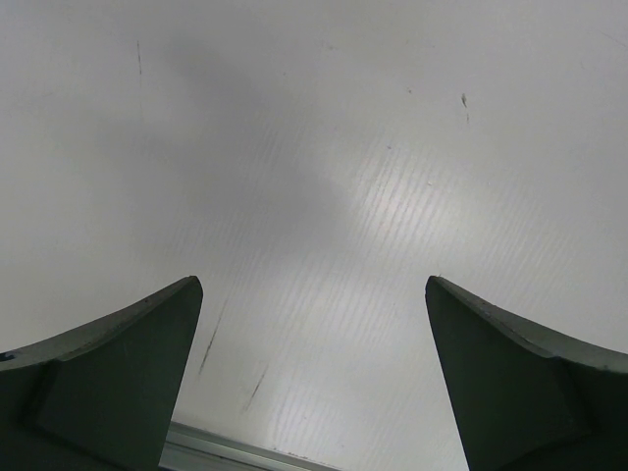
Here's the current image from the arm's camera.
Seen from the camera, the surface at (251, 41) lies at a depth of 211 mm.
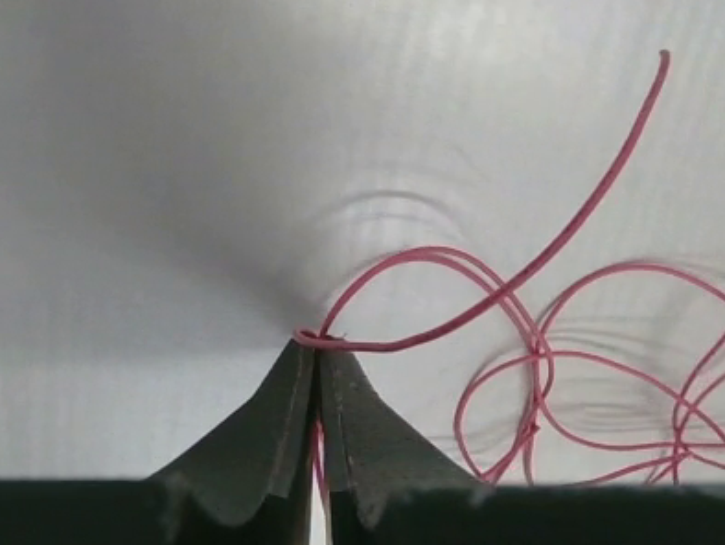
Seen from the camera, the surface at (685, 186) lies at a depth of 157 mm.
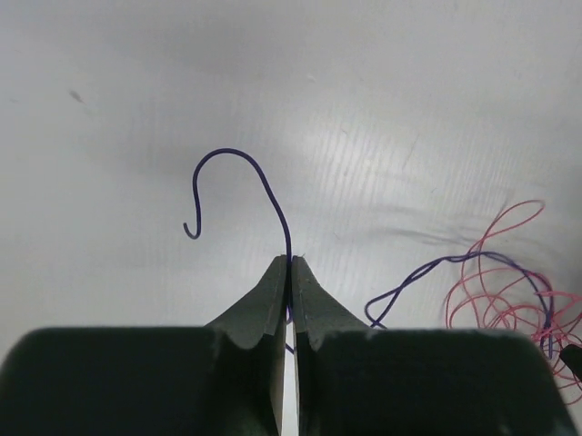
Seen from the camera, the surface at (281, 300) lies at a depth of 96 mm.
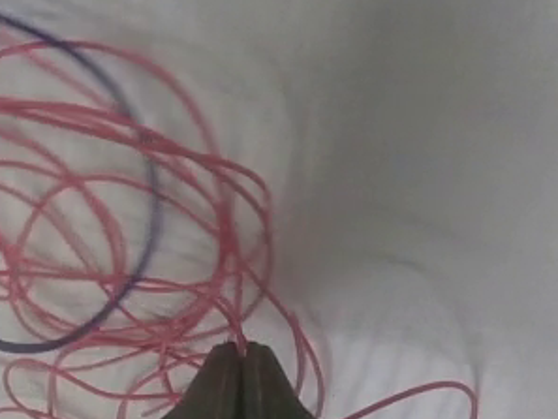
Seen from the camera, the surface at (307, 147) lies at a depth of 153 mm.
